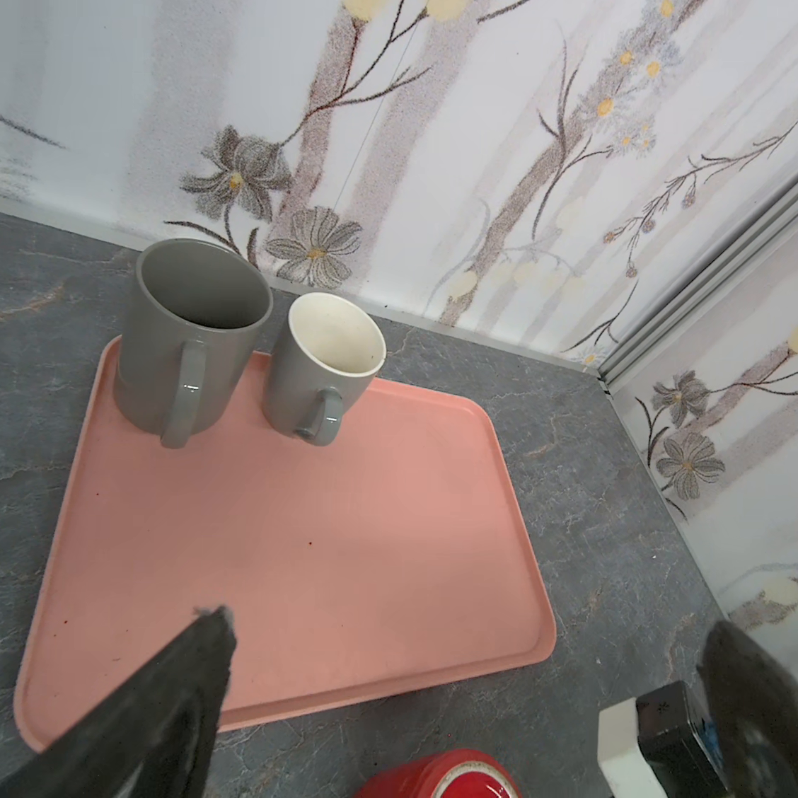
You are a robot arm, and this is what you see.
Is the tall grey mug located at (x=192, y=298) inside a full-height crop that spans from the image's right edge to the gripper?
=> no
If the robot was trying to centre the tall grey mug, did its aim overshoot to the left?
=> no
